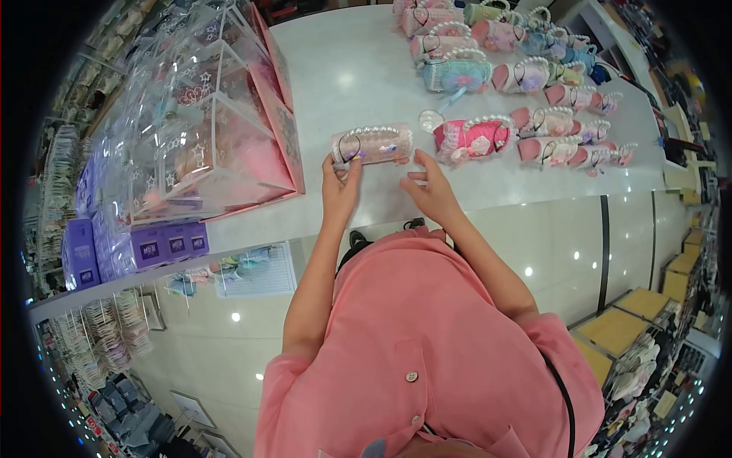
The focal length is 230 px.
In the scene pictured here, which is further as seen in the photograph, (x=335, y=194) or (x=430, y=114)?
(x=430, y=114)

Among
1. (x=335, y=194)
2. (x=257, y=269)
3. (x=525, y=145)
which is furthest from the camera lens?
(x=257, y=269)

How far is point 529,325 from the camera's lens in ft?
0.907

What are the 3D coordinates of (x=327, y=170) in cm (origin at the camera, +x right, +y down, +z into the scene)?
(-9.8, -13.7, 41.4)

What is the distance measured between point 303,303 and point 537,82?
747mm

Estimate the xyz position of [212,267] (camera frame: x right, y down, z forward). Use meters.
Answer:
(-0.696, 0.094, 0.788)

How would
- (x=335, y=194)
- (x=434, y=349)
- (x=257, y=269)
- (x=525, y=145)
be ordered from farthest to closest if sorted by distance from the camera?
(x=257, y=269) > (x=525, y=145) > (x=335, y=194) > (x=434, y=349)

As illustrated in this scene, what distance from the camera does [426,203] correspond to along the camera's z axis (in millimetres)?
384

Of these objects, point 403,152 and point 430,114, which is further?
point 430,114

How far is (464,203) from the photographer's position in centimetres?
51.2

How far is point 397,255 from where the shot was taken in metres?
0.362

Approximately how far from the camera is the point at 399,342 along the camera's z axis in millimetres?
231

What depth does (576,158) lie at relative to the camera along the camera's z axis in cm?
45.6

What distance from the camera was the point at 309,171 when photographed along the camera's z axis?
48.7cm

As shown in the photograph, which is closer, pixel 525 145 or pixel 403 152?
pixel 403 152

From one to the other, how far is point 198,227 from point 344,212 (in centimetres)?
40.6

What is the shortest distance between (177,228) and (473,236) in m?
0.610

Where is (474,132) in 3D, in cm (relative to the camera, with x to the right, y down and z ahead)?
(17.2, -20.3, 36.4)

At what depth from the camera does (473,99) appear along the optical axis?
474 millimetres

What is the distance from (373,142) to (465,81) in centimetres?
26.8

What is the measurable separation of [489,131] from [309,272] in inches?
16.52

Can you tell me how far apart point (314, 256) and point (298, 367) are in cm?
19.9

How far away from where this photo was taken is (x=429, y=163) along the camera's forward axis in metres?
0.395
